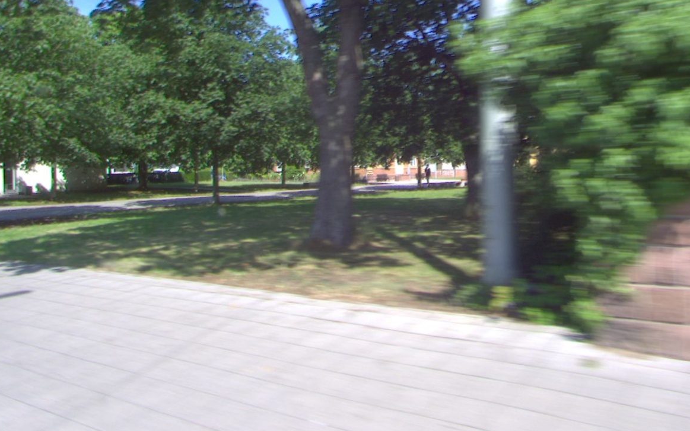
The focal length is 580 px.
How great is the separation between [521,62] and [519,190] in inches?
32.9

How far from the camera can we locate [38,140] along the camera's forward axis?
17.4 meters

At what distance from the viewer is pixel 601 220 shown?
3.81m

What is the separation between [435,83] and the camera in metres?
4.13

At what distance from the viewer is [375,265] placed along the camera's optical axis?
782 cm

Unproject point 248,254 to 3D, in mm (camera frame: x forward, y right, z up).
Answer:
(9263, -1471, -562)

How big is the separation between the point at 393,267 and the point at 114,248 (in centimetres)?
564

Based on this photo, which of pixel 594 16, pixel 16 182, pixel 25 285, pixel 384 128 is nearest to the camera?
pixel 594 16

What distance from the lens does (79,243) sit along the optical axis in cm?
1185

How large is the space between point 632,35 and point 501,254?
3816 millimetres

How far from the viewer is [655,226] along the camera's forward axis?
3.62m

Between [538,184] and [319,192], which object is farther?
[319,192]

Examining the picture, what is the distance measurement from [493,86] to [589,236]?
122 cm

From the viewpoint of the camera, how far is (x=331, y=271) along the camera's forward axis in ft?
24.8

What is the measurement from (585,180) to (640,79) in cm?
75

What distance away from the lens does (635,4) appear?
10.6 feet

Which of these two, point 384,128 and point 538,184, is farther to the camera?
point 384,128

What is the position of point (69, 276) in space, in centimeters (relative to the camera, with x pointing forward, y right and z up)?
(797, -352, -74)

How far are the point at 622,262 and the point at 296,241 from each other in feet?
20.6

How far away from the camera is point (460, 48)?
385 cm

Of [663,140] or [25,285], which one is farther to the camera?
[25,285]

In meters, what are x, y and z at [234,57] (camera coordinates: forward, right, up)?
(22.51, -4.21, 5.85)

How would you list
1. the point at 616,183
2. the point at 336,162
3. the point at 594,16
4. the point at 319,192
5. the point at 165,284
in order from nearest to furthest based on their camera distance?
the point at 594,16 < the point at 616,183 < the point at 165,284 < the point at 319,192 < the point at 336,162
